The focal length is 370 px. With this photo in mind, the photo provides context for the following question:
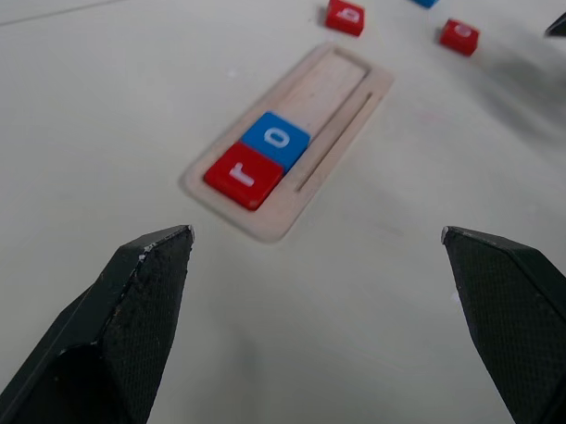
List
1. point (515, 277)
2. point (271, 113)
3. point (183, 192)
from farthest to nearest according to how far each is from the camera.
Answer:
1. point (271, 113)
2. point (183, 192)
3. point (515, 277)

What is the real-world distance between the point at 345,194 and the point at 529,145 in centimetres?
16.3

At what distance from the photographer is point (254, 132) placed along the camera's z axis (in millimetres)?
205

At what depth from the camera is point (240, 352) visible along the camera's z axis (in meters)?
0.137

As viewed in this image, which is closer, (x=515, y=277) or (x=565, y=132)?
(x=515, y=277)

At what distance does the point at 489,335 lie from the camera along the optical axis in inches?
3.13

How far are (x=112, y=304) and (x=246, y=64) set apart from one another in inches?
8.14

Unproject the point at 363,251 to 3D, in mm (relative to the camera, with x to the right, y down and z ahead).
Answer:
(41, 20, 184)

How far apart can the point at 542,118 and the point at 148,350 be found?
0.330 m

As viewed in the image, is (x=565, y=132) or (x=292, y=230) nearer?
(x=292, y=230)

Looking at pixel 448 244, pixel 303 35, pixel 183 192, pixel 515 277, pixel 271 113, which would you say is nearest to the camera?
pixel 515 277

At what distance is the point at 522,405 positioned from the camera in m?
0.068

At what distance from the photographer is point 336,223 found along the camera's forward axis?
0.190 meters

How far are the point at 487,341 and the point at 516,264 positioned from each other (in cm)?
2.1

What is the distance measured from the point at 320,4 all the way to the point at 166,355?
0.295 meters

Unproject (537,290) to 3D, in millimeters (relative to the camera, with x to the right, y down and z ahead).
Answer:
(46, 14, 65)

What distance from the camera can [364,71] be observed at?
0.861 feet

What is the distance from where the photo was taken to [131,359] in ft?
0.212

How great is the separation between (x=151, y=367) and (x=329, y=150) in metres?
0.168

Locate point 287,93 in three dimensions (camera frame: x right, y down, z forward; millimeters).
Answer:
(3, -76, 232)

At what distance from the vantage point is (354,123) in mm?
234

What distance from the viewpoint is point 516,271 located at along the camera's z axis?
0.231ft

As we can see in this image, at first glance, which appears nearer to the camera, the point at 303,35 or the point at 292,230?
the point at 292,230
